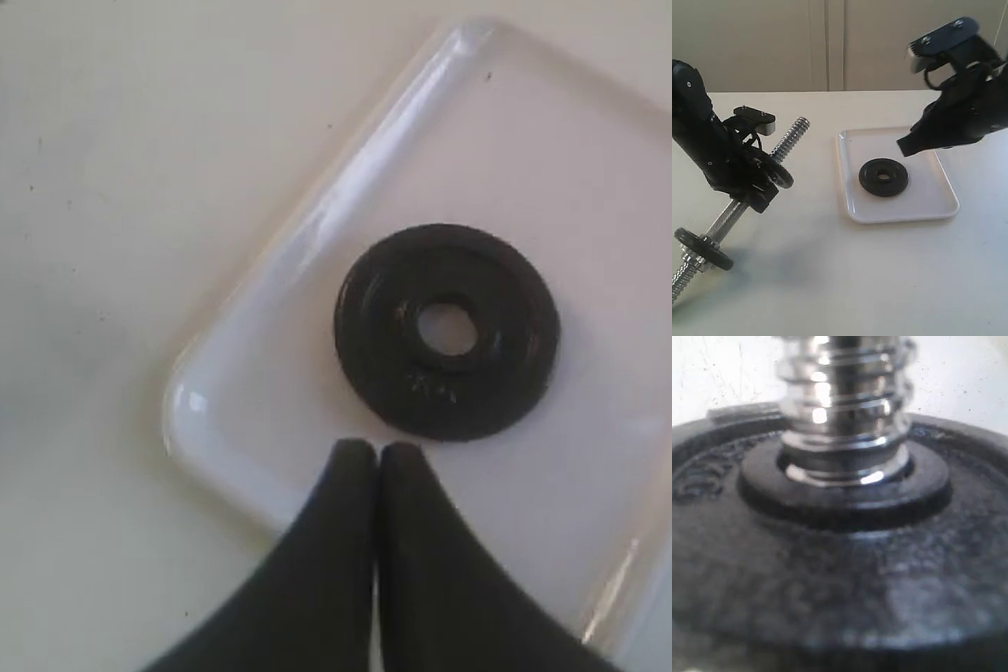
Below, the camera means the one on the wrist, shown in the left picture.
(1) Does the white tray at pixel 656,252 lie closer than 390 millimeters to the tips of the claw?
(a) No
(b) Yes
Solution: (b) Yes
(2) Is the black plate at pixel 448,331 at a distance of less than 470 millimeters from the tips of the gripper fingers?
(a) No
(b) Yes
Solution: (b) Yes
